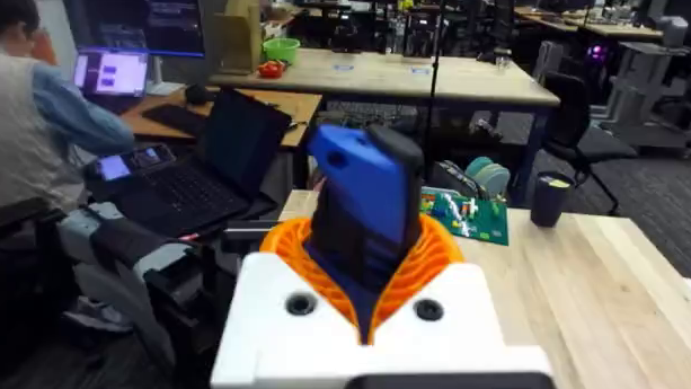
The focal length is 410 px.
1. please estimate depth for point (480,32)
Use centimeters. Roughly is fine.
about 422 centimeters
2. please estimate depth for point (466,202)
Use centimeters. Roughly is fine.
about 91 centimeters
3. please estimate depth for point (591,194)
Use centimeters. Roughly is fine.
about 260 centimeters
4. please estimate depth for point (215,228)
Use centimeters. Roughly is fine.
about 81 centimeters
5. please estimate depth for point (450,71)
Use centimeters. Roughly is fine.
about 242 centimeters
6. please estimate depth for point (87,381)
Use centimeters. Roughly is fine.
about 148 centimeters
